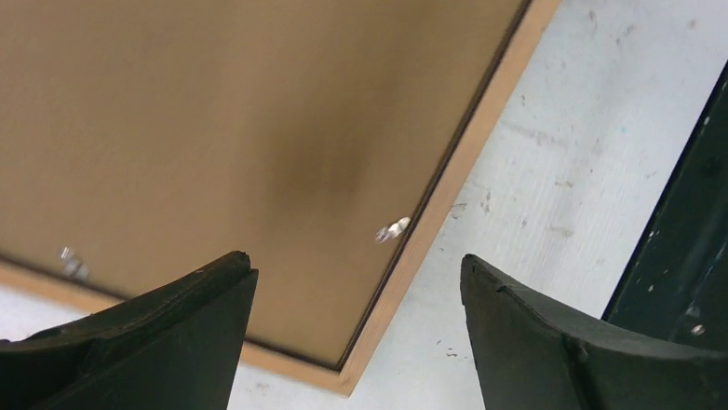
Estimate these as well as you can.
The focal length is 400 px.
Which way is the brown backing board at pixel [336, 380] from the gripper, left or right?
A) right
B) left
B)
How far must the jaws travel forward to reach the level of the brown backing board at pixel [336, 380], in centimetres?
1.2 centimeters.
